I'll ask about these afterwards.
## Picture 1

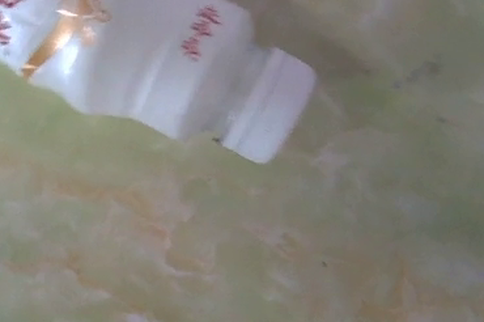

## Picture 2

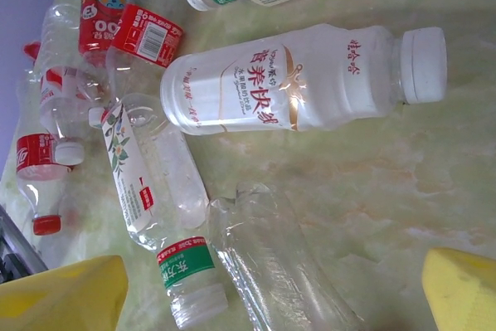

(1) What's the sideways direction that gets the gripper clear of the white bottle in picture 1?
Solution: right
